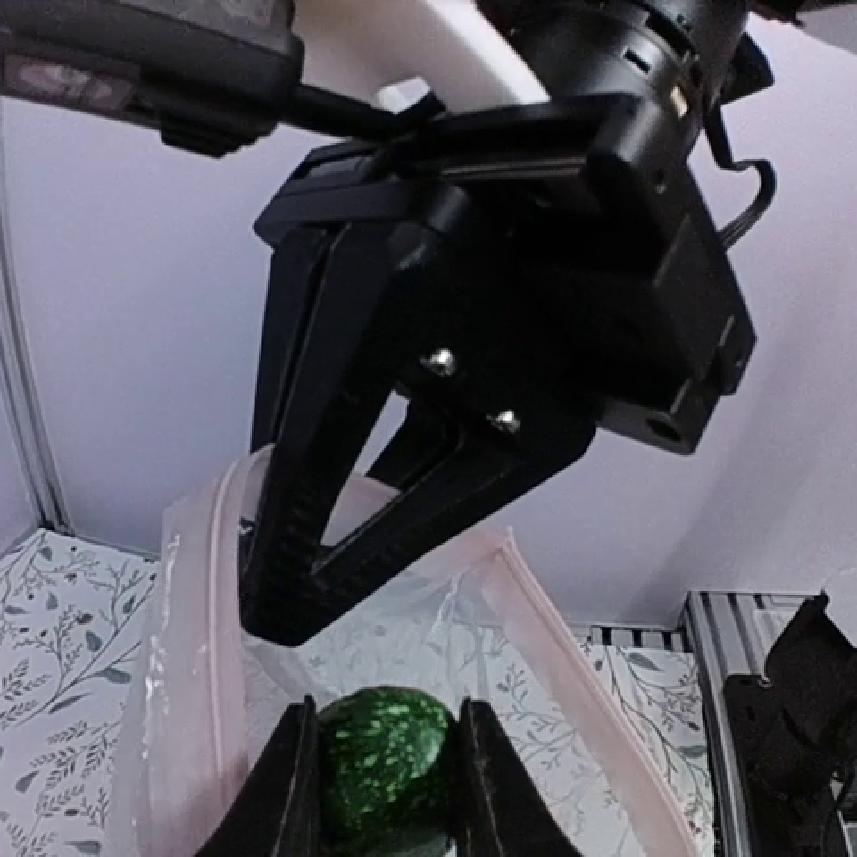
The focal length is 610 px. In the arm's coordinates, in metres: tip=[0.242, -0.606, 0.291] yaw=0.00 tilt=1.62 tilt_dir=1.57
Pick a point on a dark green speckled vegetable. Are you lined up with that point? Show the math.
Dark green speckled vegetable: at (382, 759)
Where the gripper would land if lowered straight down: (387, 728)
Offset right in the picture ≈ 0.000 m
Offset up in the picture ≈ -0.010 m
Picture right, in the arm's axes = (cos(yaw), sin(yaw)) = (cos(0.00), sin(0.00)) = (1.000, 0.000)
Picture up, in the arm's axes = (-sin(yaw), cos(yaw)) = (0.000, 1.000)
Move = offset right × picture right + offset up × picture up = 0.000 × (1.000, 0.000) + (-0.010) × (0.000, 1.000) = (0.000, -0.010) m
Goal = tip + move = (0.242, -0.606) + (0.000, -0.010) = (0.242, -0.616) m
Distance to move = √(0.000² + (-0.010)²) = 0.010 m
Lined up (within 0.02 m)? 0.010 < 0.02, so yes
